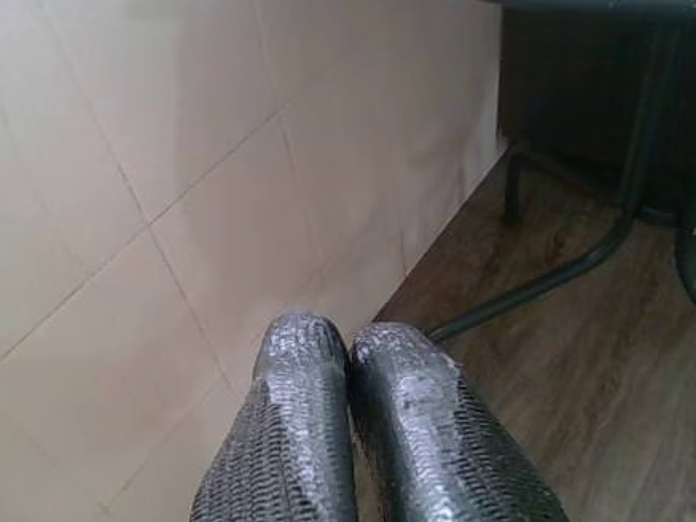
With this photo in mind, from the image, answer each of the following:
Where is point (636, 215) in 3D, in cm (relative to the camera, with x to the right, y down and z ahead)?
(32.4, -5.0, 74.8)

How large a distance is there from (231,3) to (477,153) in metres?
0.627

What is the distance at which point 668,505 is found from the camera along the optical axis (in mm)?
747

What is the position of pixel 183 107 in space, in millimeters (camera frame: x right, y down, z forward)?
(-136, -127, 530)

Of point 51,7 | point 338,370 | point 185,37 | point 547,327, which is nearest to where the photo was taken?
point 338,370

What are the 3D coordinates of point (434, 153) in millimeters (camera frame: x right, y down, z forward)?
(123, -154, 944)

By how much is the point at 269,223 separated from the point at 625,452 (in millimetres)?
510

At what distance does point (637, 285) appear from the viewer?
3.123 feet

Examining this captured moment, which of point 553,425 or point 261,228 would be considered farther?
point 553,425

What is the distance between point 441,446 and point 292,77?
600mm

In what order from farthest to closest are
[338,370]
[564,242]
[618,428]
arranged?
1. [564,242]
2. [618,428]
3. [338,370]

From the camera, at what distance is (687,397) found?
2.737ft

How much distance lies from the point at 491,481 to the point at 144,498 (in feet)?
2.339

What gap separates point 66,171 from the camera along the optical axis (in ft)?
1.511

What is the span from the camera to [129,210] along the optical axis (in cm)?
52.2

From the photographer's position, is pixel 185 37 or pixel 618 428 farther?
pixel 618 428

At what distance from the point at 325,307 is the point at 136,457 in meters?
0.317

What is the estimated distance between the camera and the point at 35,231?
458 mm

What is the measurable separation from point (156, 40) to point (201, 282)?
0.238m

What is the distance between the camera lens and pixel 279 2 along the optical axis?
22.59 inches

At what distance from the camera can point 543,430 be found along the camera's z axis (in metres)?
0.825

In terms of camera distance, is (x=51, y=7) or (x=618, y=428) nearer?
(x=51, y=7)

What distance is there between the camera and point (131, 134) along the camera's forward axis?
1.627 ft
